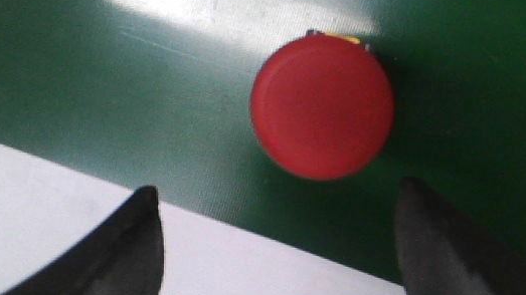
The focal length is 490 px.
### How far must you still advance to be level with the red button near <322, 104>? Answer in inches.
1.1 inches

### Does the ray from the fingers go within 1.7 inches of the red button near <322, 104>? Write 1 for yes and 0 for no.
1

